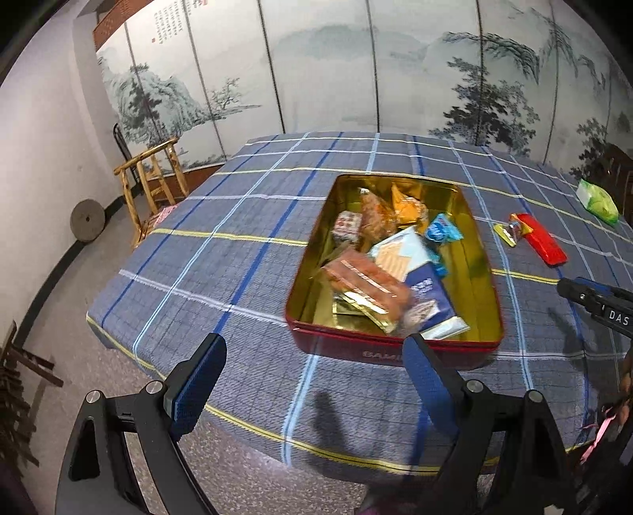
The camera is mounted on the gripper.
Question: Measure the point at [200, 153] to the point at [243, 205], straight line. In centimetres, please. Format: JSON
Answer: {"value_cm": 140.3}

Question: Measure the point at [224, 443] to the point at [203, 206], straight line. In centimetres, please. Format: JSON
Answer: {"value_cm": 74.8}

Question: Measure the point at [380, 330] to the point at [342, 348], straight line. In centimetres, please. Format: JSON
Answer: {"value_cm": 5.0}

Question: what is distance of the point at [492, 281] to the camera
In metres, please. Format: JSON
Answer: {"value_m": 0.171}

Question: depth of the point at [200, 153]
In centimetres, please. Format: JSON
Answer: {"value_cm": 141.4}

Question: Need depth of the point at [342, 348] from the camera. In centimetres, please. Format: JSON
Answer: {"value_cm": 18.1}

